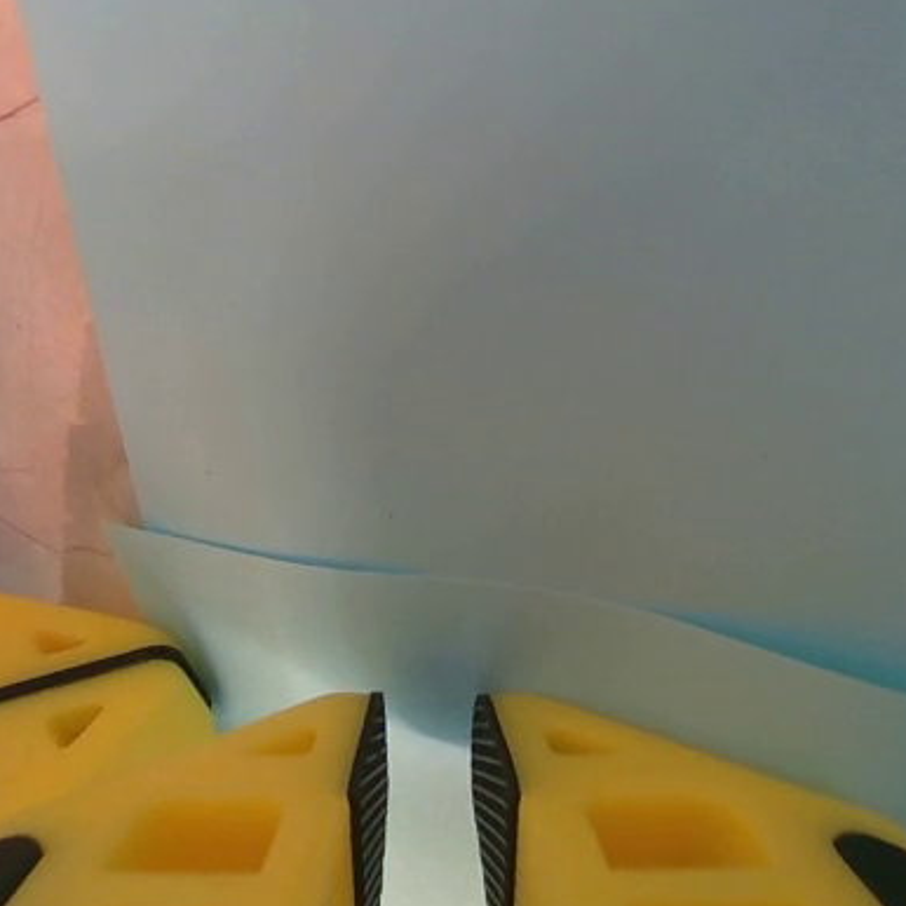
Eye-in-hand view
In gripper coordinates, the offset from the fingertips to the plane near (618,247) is 1 cm right, 5 cm up and 0 cm back.
